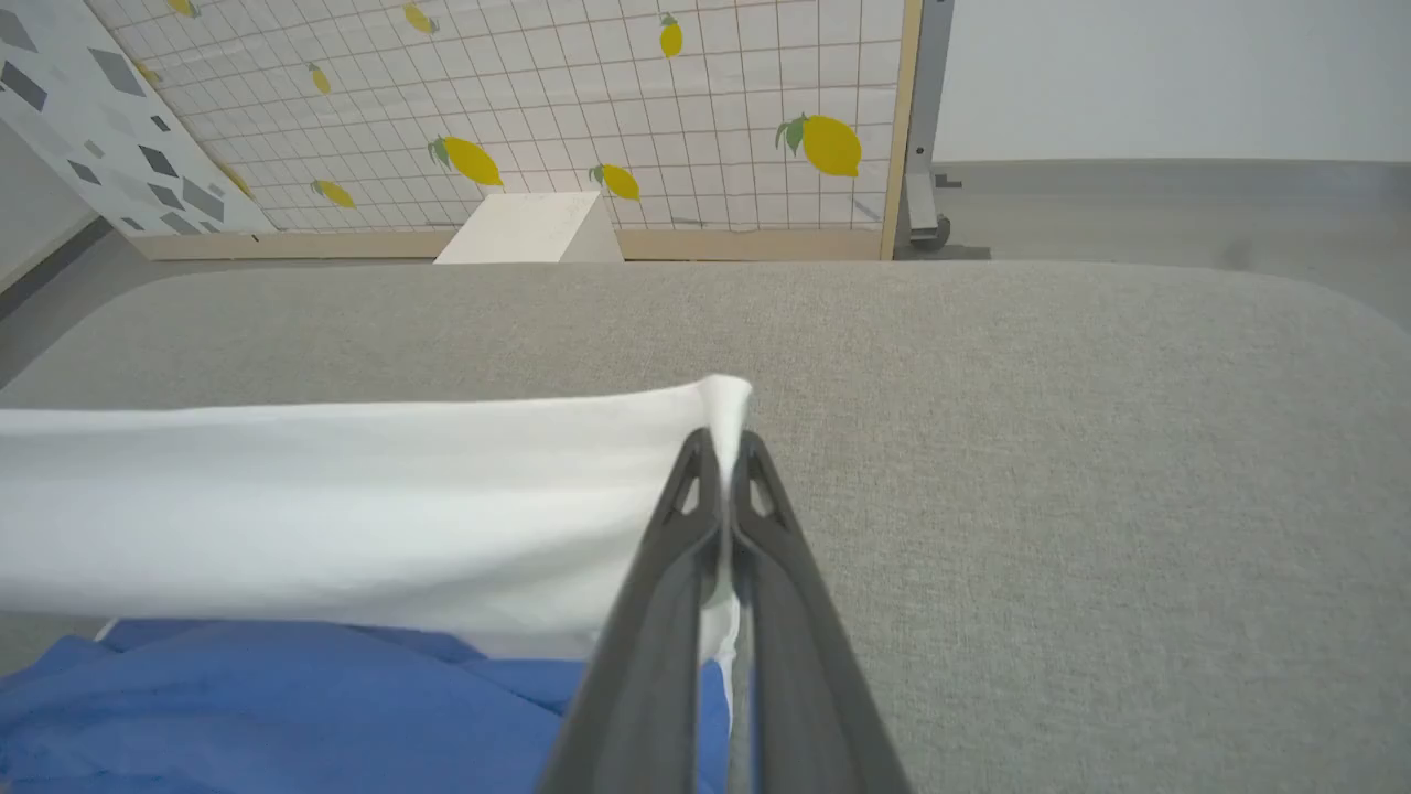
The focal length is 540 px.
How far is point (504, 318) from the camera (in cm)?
36.7
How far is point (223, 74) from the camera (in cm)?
86.2
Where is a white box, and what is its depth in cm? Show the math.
Position in the image: (529, 225)
Edge pixels: (462, 227), (612, 226)
Size in the image = √((612 − 462)² + (227 − 226)²) = 150 px
True size ≈ 25.1 cm
Distance from the camera = focal length × true size ÷ size in the image = 540 × 25.1 ÷ 150 = 90.4 cm
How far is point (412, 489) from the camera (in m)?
0.14
